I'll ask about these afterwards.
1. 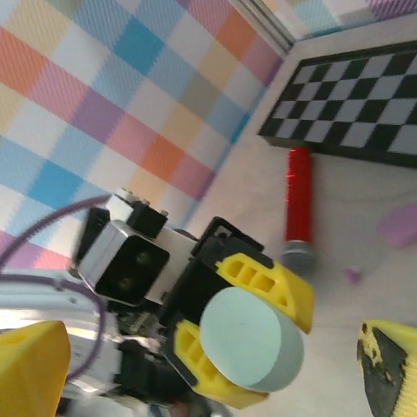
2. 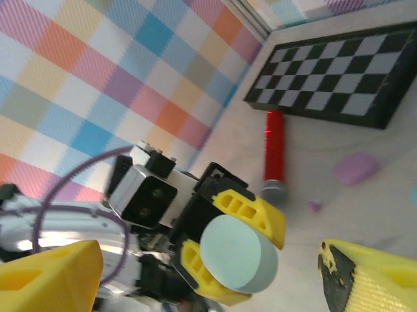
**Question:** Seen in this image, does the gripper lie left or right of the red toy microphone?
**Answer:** Left

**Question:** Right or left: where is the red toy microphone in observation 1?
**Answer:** Right

